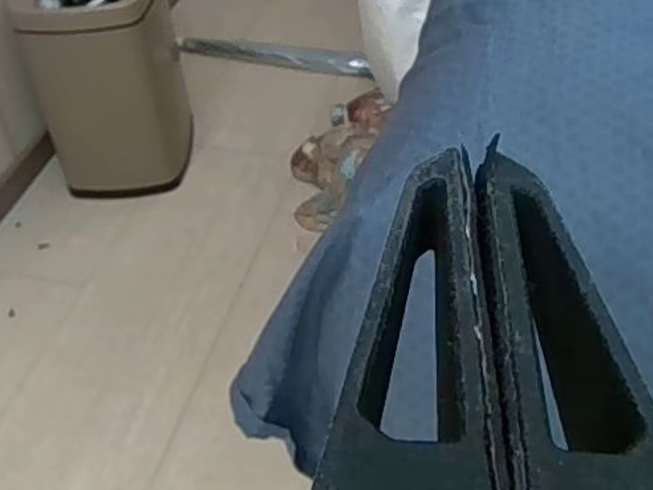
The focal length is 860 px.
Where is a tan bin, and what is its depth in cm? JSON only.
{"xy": [102, 71], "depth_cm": 95.7}
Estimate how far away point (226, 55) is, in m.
1.273
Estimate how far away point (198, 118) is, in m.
1.164
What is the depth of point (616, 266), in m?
0.315
